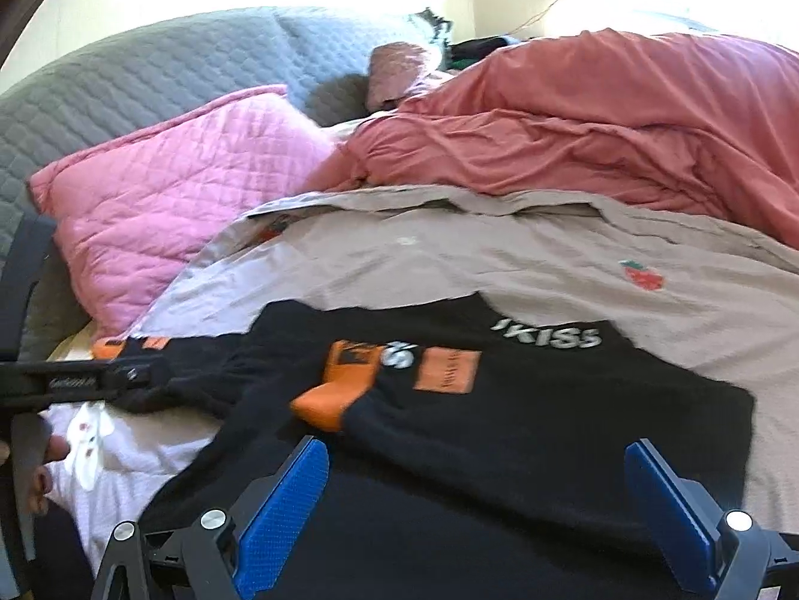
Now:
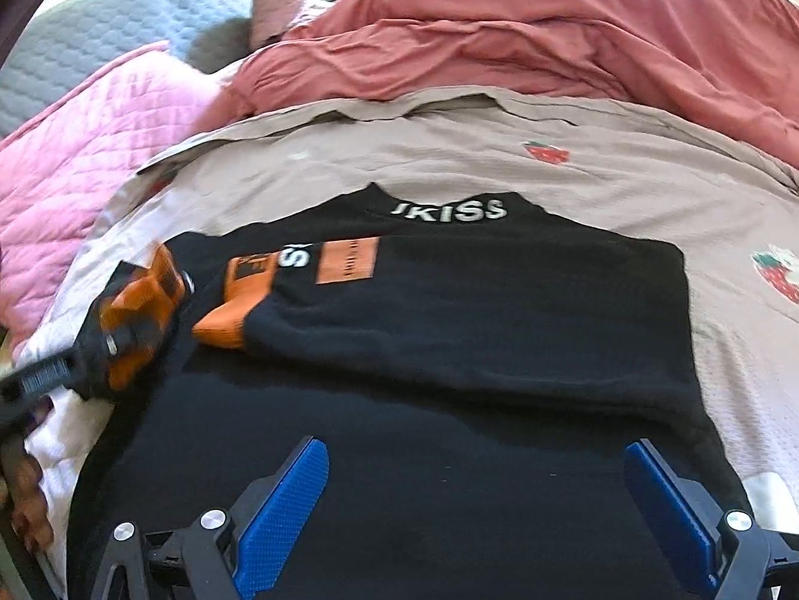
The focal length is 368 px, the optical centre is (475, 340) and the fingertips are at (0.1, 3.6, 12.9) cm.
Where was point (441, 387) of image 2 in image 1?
[511, 513]
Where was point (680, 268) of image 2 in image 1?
[748, 415]
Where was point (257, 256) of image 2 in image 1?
[361, 345]
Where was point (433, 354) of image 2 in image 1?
[510, 480]
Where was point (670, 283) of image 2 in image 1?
[734, 430]
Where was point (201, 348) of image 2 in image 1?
[295, 421]
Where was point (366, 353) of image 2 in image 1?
[450, 469]
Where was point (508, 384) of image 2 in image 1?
[566, 519]
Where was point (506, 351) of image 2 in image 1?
[574, 487]
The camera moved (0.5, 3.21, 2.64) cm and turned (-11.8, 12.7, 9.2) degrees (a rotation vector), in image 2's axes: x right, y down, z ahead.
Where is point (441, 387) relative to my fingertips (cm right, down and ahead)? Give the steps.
In image 1: (511, 513)
Lens distortion: too large to triangulate
Estimated depth ≈ 18.4 cm
Right of the camera = (x - centre x) × depth / focal length = (441 - 475) × 18.4 / 368 = -1.7 cm
Down from the camera = (y - centre y) × depth / focal length = (387 - 340) × 18.4 / 368 = 2.4 cm
From the fingertips = (right, down, depth) - fingertips = (-1.7, 2.4, 18.4) - (0.1, 3.6, 12.9) = (-1.8, -1.2, 5.5) cm
Between the fingers? no
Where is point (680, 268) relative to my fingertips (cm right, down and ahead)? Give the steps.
In image 1: (748, 415)
Lens distortion: too large to triangulate
Estimated depth ≈ 24.8 cm
Right of the camera ≈ 15.7 cm
Down from the camera ≈ -5.5 cm
From the fingertips = (right, down, depth) - fingertips = (15.7, -5.5, 24.8) - (0.1, 3.6, 12.9) = (15.6, -9.1, 11.9) cm
Between the fingers? no
